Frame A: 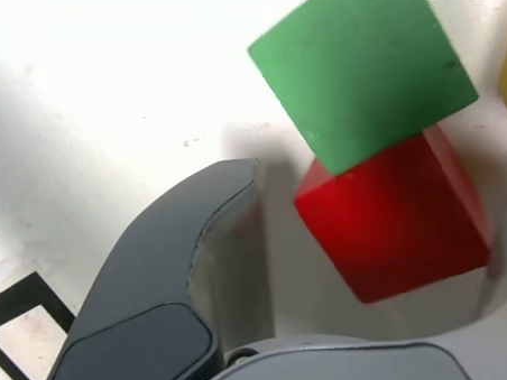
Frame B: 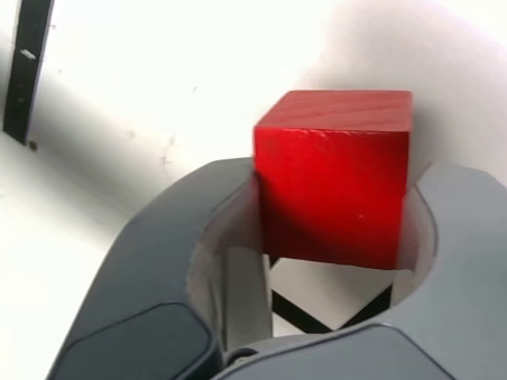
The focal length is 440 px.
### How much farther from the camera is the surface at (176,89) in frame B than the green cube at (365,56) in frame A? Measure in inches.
5.7 in

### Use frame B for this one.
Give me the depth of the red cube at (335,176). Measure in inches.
roughly 4.4 in

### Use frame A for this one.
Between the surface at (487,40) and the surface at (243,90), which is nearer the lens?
the surface at (487,40)

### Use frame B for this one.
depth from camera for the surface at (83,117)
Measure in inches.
roughly 10.9 in

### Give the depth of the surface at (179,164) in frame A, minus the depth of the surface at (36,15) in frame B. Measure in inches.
-2.9 in

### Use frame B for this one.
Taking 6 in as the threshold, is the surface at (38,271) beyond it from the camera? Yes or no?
yes

